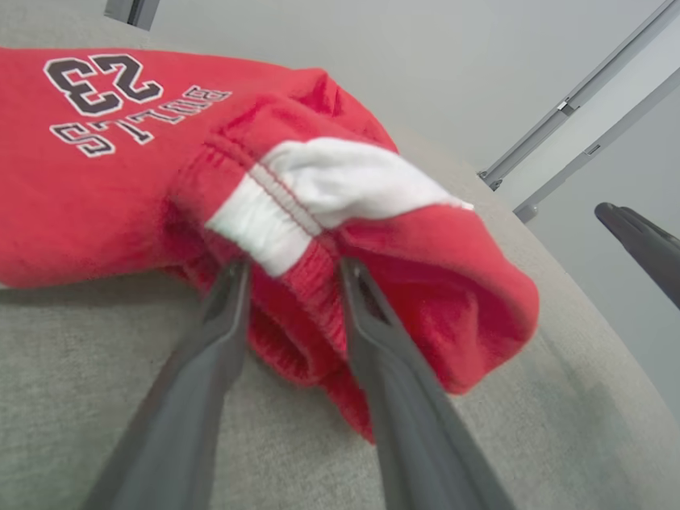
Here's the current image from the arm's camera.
Query: How far away does the point at (77, 365) sit from the point where this was shot?
A) 0.065 m
B) 0.107 m
Result: B)
Query: Say which is nearer to the lens: the point at (515, 20) or the point at (576, 62).
A) the point at (576, 62)
B) the point at (515, 20)
Result: B)
Query: Depth of the point at (575, 113) from the viewer?
A) 1.146 m
B) 0.792 m
Result: A)
Query: how far away is the point at (594, 58) from the camera in this shot
A) 2.079 m
B) 9.066 m
C) 4.342 m
D) 0.996 m
Result: D)
